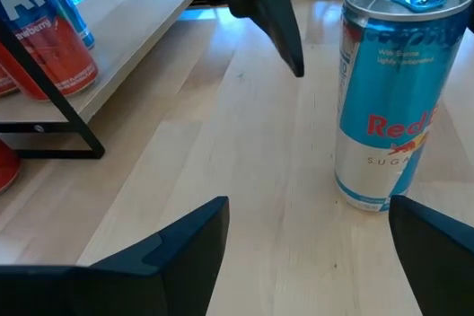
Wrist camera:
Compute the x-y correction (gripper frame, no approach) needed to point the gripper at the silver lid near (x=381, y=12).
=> To center the silver lid near (x=381, y=12) on the tool axis, the gripper moves 1.2 inches to the right and 2.8 inches up.
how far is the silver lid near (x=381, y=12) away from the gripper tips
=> From the fingertips, the distance to the silver lid near (x=381, y=12) comes to 3.3 inches.
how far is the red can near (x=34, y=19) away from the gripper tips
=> From the fingertips, the distance to the red can near (x=34, y=19) comes to 9.9 inches.
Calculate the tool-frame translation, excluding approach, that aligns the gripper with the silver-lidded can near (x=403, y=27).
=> The sideways and vertical offset from the gripper's axis to the silver-lidded can near (x=403, y=27) is 1.5 inches to the right and 2.5 inches up.
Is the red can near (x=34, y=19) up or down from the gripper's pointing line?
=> In the tool frame, pointing straight at the red can near (x=34, y=19) requires the gripper to move up.
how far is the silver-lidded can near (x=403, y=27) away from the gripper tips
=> From the fingertips, the distance to the silver-lidded can near (x=403, y=27) comes to 3.2 inches.
